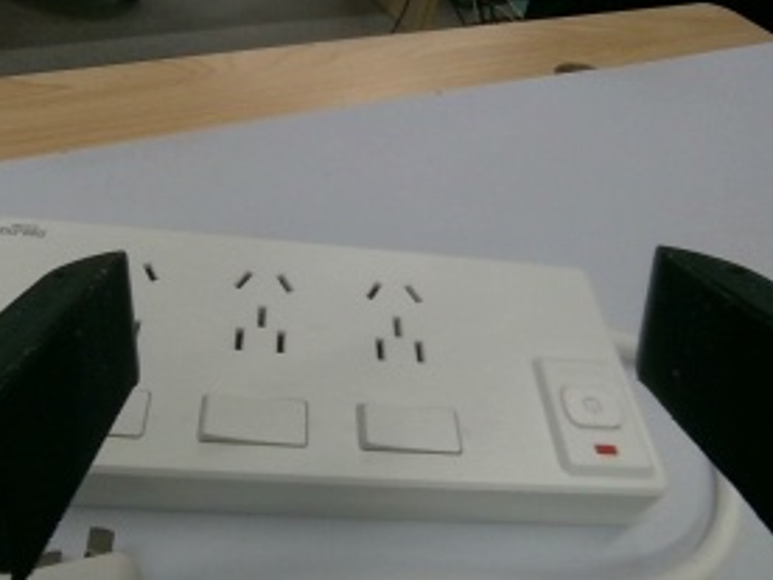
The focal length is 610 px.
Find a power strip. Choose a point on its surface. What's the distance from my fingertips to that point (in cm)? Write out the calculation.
Where the fingertips would meet: pixel (374, 284), depth ≈ 11.4 cm
Power strip: pixel (376, 382), depth ≈ 18.2 cm
Ahead = object depth − fingertip depth = 18.2 − 11.4 = 6.8 cm
Right of the fingertips ≈ 0.7 cm
Down from the fingertips ≈ 3.4 cm
Distance = √(ahead² + right² + down²) = √(6.8² + 0.7² + 3.4²) = 7.6 cm
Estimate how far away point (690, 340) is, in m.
0.088
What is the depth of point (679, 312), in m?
0.090
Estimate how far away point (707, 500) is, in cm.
19.6
